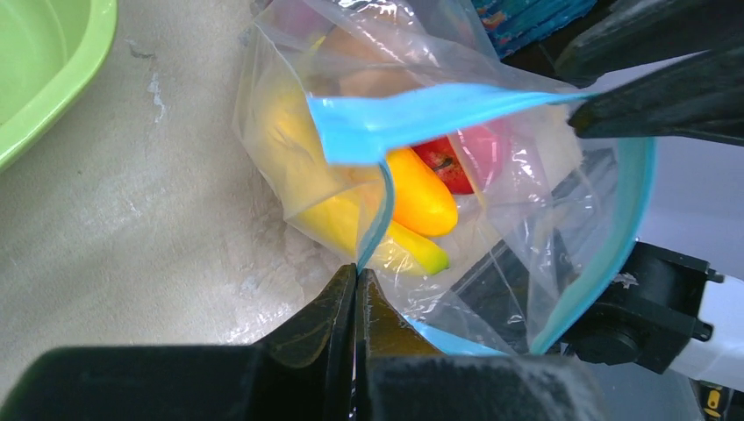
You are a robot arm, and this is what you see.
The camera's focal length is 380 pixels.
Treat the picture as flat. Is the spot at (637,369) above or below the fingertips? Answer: In the picture, the spot at (637,369) is below the fingertips.
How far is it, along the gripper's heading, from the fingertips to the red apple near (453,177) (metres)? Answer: 0.121 metres.
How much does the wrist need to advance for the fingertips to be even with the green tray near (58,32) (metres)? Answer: Looks like 0.108 metres.
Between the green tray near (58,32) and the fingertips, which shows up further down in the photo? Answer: The fingertips are further down in the photo.
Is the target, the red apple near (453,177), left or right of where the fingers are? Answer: Right, that's it.
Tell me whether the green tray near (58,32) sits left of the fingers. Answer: Yes.
